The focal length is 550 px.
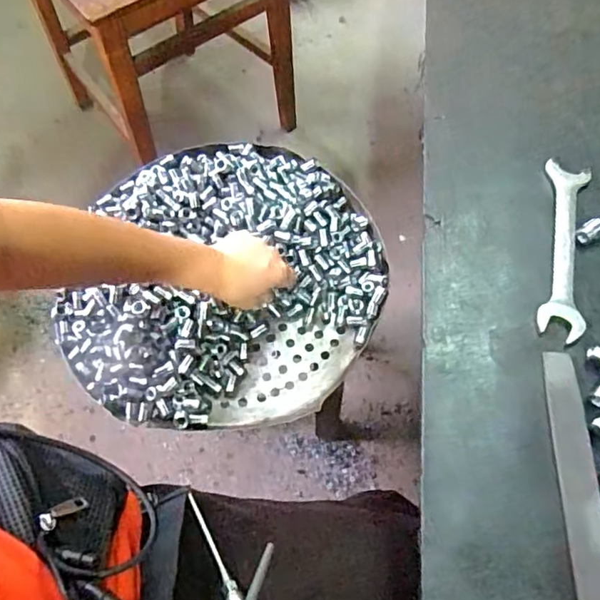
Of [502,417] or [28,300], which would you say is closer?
[502,417]

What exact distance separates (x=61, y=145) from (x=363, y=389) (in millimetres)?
920

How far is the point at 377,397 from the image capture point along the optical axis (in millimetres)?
997

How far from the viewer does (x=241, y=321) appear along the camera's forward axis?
0.640 meters

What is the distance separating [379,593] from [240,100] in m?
1.292

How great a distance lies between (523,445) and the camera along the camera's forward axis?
14.52 inches

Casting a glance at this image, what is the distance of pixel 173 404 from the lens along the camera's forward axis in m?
0.580

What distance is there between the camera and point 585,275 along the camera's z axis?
42.9cm

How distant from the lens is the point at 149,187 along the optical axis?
696mm

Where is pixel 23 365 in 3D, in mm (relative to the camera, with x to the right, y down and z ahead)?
(-528, 125, 1045)

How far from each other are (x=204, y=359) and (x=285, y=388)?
0.097 m

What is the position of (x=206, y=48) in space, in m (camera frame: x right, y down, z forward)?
(-0.244, -0.656, 1.426)

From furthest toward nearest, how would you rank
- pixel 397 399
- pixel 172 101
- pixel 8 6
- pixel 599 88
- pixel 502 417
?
1. pixel 8 6
2. pixel 172 101
3. pixel 397 399
4. pixel 599 88
5. pixel 502 417

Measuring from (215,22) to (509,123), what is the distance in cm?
65.8

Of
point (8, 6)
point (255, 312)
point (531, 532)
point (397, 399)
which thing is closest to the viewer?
point (531, 532)

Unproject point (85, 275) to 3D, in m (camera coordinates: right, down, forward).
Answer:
(-0.172, -0.020, 0.439)

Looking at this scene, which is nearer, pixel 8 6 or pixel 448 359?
pixel 448 359

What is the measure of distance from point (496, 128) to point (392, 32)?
3.716ft

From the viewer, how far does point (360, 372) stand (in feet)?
3.356

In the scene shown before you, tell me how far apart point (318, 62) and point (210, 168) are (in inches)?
36.44

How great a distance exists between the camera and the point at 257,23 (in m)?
1.230

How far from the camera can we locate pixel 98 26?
0.827m
